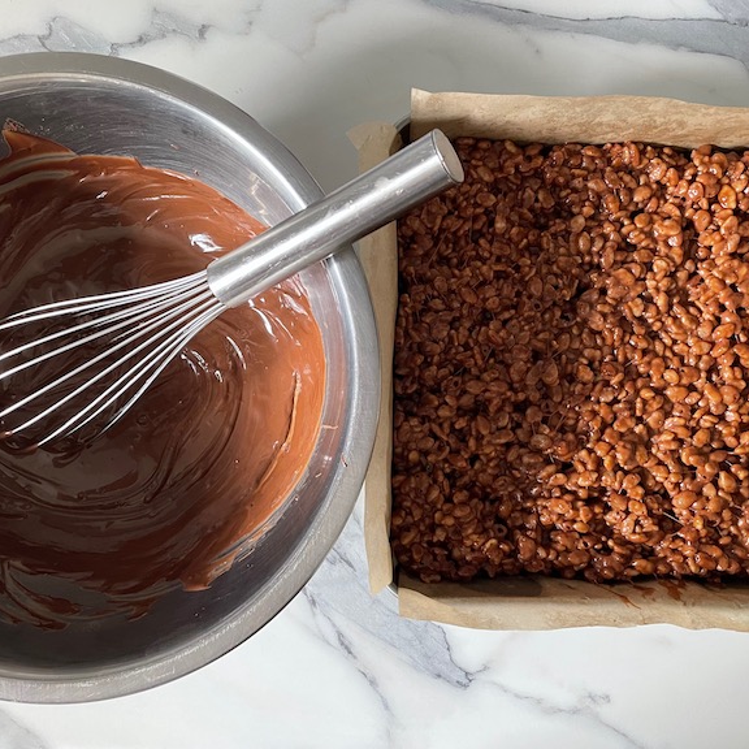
Distance of the whisk handle from the lens? I need it in inches. No need to be exact. Say it as you would aloud.

twenty-three inches

How far from the camera would you say the spot at (386, 262) is? I need it in inches. No need to be exact. Say it as you would aloud.

twenty-eight inches

Is the spot at (697, 415) less than 20 inches from the camera?

nope

I'd like to know the distance between the spot at (386, 262) and the whisk handle located at (337, 219). I need it in inches. No need to be exact. Say it as you would aloud.

five inches

In the actual world, the spot at (277, 427) is how far from the spot at (697, 415)? I need it in inches. No need to be exact. Say it as you would aloud.

ten inches

Let me know the depth of the spot at (277, 427). I need it in inches. No need to be exact. Say it as you would aloud.

twenty-seven inches

Let me know the depth of the spot at (438, 356). I need it in inches. No need to be exact. Say it as you would aloud.

twenty-nine inches

